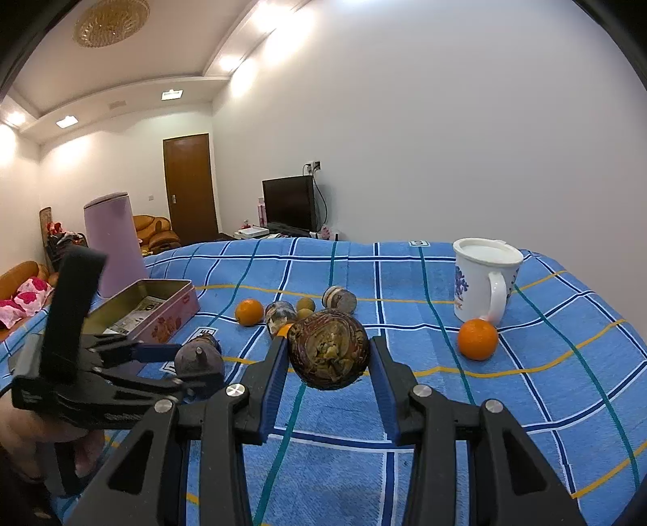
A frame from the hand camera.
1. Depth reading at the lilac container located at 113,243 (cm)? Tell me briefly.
37.0 centimetres or so.
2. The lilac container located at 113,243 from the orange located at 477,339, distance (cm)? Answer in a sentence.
It's about 62.9 centimetres.
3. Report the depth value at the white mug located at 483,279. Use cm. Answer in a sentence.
It's roughly 24.6 centimetres from the lens.
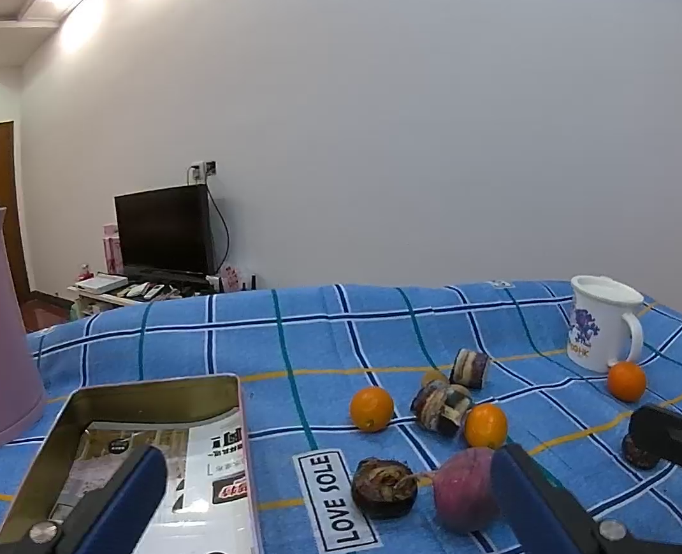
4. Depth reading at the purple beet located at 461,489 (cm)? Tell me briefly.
18.3 centimetres or so.
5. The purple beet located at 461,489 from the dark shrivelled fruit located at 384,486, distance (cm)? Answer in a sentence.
It's about 4.9 centimetres.
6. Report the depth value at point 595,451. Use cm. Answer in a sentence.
It's roughly 24.6 centimetres from the lens.
